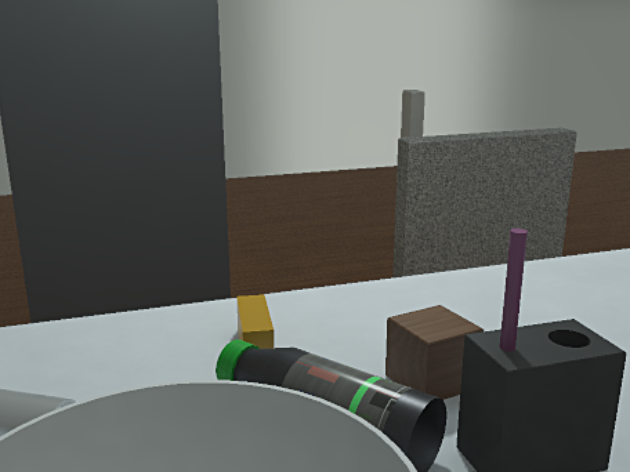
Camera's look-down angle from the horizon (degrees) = 18
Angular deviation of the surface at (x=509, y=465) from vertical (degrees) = 0
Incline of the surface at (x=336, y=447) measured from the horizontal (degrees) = 83
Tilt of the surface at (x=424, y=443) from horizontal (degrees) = 90
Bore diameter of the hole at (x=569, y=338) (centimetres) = 2.1
